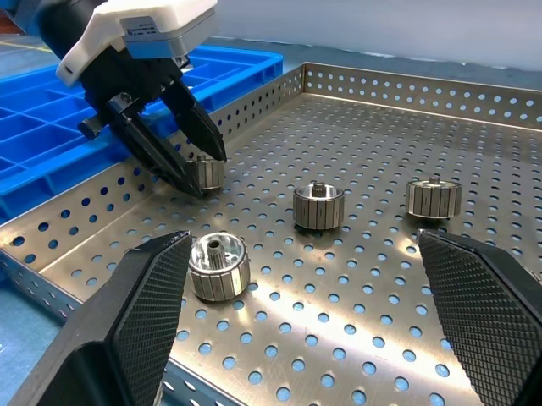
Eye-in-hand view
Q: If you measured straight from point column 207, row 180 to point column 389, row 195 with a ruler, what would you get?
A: About 15.5 centimetres
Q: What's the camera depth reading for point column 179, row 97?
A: About 27.9 centimetres
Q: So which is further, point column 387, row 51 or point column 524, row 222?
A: Point column 387, row 51
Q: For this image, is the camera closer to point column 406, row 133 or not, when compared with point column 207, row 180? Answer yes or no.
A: No
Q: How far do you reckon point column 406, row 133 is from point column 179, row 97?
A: About 25.5 centimetres
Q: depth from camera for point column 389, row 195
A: About 28.2 centimetres
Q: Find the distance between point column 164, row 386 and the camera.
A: About 15.1 centimetres
